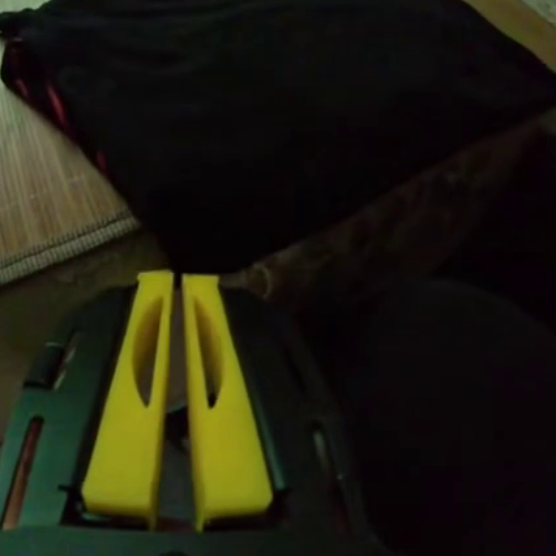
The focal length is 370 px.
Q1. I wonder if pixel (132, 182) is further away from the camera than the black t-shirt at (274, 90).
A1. no

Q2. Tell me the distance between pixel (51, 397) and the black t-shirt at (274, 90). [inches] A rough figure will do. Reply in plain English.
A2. Between pixel (51, 397) and the black t-shirt at (274, 90), the distance is 10in.

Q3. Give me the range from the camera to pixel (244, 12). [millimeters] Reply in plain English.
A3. Pixel (244, 12) has a depth from the camera of 303mm.

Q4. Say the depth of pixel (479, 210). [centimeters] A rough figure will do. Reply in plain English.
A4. From the lens, pixel (479, 210) is about 42cm away.

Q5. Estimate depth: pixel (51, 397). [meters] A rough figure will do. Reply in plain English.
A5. The range from the camera to pixel (51, 397) is 0.07m.

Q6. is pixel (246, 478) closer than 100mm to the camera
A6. yes

